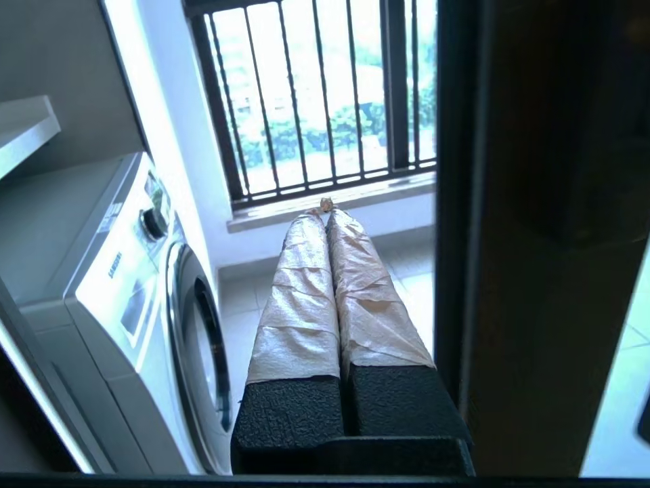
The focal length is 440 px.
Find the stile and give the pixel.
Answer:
(502, 257)

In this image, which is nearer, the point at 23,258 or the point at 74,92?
the point at 23,258

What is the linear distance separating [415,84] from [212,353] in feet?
3.892

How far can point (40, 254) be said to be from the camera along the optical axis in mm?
553

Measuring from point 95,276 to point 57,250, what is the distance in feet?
0.327

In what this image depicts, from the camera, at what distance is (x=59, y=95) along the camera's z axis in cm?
83.7

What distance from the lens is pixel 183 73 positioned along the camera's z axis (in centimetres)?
135.6

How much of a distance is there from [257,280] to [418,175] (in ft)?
2.616

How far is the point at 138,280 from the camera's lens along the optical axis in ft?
2.004

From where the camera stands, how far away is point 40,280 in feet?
1.643

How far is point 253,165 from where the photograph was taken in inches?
66.20

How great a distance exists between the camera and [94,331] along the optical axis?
1.592 ft

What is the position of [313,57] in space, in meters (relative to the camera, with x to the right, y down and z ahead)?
(-0.044, -0.630, 1.487)

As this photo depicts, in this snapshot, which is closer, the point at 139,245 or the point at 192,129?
the point at 139,245

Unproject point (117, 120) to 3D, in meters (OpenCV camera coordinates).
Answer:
(-0.444, -0.264, 0.900)

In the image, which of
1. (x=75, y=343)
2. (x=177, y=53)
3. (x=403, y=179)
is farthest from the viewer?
(x=403, y=179)

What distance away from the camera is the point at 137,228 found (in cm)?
67.6

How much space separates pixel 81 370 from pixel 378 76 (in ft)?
4.573
